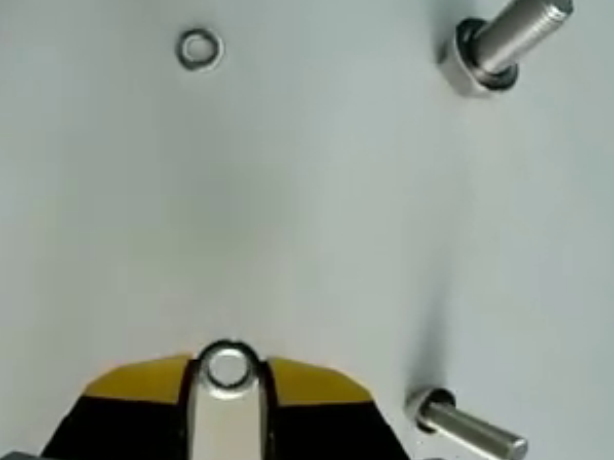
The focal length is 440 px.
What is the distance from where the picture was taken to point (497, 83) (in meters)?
0.17

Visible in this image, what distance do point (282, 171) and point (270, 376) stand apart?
0.251 ft

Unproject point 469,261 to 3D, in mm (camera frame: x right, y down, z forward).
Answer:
(67, 14, 171)

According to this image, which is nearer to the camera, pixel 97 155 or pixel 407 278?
pixel 97 155

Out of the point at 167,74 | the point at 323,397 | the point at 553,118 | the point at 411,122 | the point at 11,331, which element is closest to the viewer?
the point at 323,397

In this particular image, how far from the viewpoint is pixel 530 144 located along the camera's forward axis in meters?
0.19

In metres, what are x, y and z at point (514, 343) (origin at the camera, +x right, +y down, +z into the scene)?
(0.093, 0.051, 0.173)

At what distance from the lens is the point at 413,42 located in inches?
7.01

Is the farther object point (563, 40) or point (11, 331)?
point (563, 40)

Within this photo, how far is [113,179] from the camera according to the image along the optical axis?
143 mm

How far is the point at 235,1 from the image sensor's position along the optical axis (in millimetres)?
161

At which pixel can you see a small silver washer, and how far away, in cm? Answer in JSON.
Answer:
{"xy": [228, 366], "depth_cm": 13.1}

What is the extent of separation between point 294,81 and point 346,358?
0.11m

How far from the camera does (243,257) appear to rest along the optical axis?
0.495 feet

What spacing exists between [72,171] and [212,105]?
0.189 feet

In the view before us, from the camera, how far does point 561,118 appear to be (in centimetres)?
19.5

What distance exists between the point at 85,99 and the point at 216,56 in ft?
0.18

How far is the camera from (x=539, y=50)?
19.8 cm
